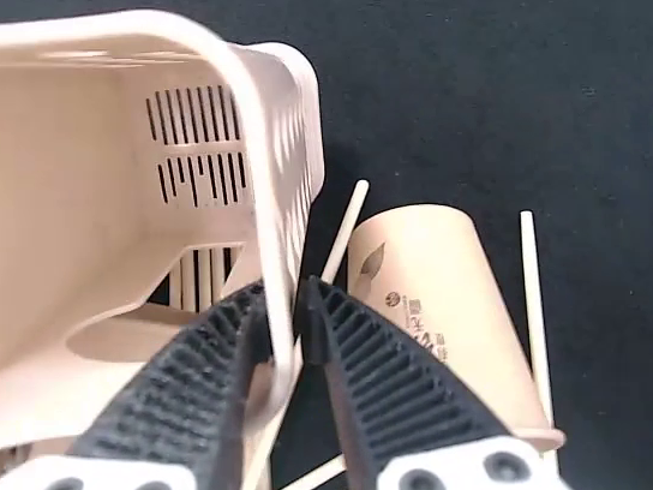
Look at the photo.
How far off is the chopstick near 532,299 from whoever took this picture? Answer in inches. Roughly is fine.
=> 10
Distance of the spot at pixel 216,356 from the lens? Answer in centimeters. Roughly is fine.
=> 11
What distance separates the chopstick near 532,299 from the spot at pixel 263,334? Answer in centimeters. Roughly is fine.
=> 16
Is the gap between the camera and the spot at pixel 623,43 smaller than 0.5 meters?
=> Yes.
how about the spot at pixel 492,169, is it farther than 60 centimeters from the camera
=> No.
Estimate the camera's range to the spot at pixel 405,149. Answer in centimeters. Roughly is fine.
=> 26
